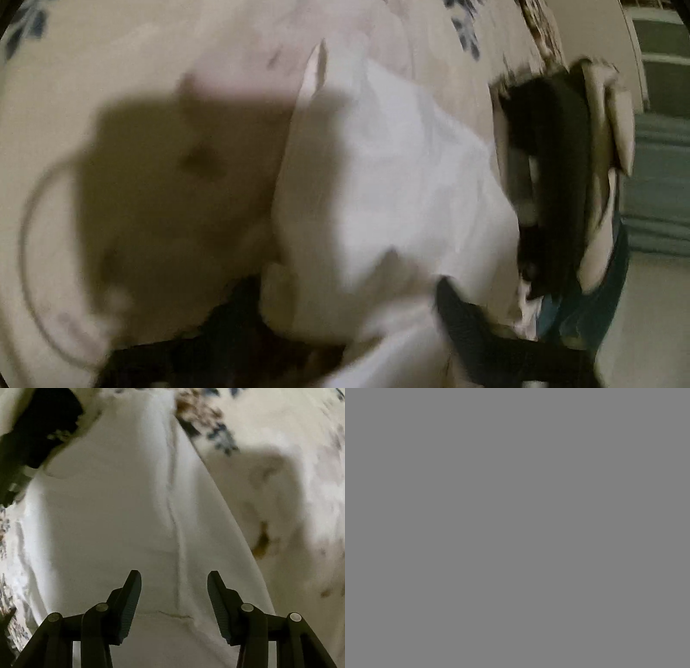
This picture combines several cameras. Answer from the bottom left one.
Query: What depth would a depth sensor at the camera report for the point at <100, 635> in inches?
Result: 2
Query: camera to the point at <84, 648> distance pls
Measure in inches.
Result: 2
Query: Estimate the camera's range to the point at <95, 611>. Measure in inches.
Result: 3
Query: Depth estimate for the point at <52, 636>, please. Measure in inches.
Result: 2
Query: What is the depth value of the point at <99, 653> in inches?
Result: 2
